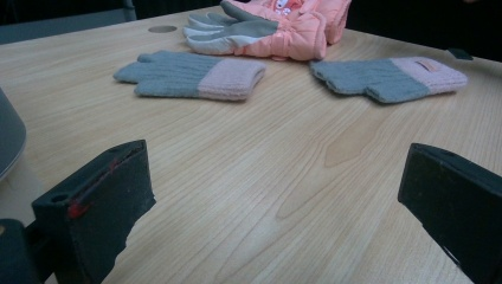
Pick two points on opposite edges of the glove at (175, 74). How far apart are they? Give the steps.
Real span ≈ 15.8 cm
Edges: (117, 71), (259, 79)
Span in the image = √((259 - 117)² + (79 - 71)²) = 142 px
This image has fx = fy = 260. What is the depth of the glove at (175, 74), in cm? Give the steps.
Depth = focal length × real span / span in the image = 260 × 15.8 / 142 = 28.9 cm
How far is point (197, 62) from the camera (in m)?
0.309
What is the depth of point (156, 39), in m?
0.408
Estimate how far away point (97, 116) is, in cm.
22.9
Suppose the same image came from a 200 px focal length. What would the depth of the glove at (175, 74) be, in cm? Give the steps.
Depth = focal length × real span / span in the image = 200 × 15.8 / 142 = 22.3 cm
